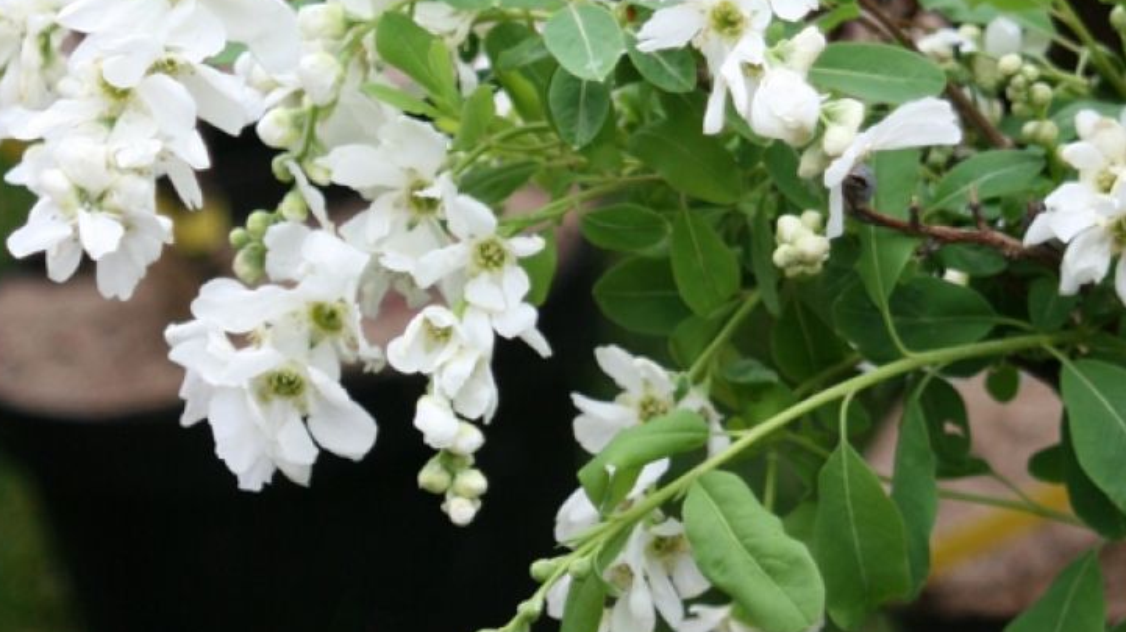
Which object, the black plant pot near (306, 571) or the brown stem near (951, 233), has more distance to the camera?
=> The black plant pot
How long does the green leaf near (915, 489) measure from end to end?
=> 4.2cm
How wide does the brown stem near (951, 233) measure?
=> 0.4cm
Tell me how far it is between the brown stem near (951, 233) and the black plant pot near (306, 571).
=> 66.1cm
